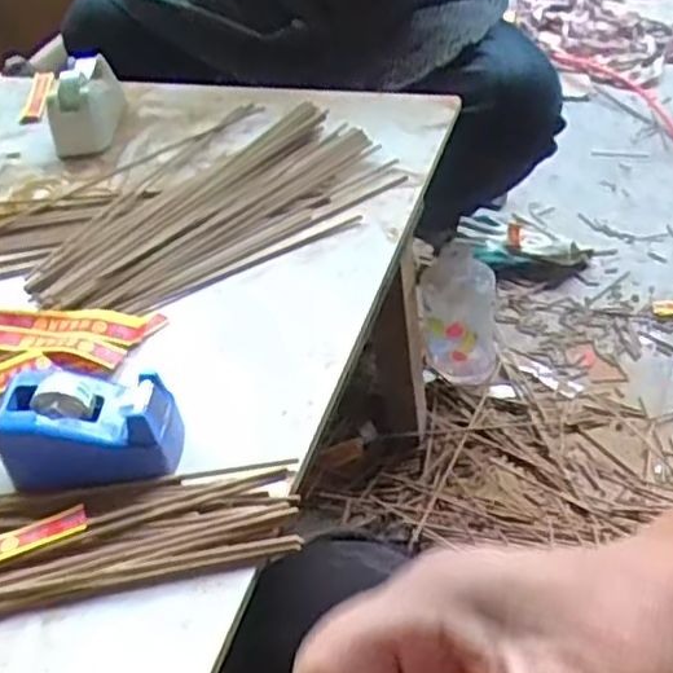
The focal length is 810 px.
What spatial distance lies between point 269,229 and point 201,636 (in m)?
0.360

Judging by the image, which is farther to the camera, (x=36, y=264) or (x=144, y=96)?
(x=144, y=96)

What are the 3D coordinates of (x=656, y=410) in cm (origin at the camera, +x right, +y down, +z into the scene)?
(39.3, 9.1, 101.5)

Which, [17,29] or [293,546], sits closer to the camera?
[293,546]

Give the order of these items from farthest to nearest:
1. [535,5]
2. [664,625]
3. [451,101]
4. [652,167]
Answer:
[535,5], [652,167], [451,101], [664,625]

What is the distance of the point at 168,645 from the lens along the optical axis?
397mm

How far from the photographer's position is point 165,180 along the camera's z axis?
28.84 inches

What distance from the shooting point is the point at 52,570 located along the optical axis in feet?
1.407

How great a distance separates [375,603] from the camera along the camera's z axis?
0.660ft

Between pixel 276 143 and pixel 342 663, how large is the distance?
63.2cm

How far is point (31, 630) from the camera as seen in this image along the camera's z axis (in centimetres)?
41.1

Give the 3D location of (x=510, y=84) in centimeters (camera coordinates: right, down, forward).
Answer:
(18.1, -26.2, 85.3)

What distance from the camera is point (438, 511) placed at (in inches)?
36.22

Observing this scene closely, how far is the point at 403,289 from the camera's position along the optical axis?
2.875 ft

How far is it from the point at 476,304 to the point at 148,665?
775mm

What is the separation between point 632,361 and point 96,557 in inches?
33.19

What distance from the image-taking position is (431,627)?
0.636 feet

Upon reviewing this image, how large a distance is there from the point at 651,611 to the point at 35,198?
0.665 meters

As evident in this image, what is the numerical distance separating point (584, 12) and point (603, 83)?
12.71 inches

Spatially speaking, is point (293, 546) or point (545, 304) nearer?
point (293, 546)

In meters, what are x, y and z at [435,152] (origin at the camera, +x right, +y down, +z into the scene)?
(0.087, -0.162, 0.716)

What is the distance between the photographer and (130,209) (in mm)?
706

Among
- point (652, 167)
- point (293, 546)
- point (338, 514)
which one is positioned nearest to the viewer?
point (293, 546)
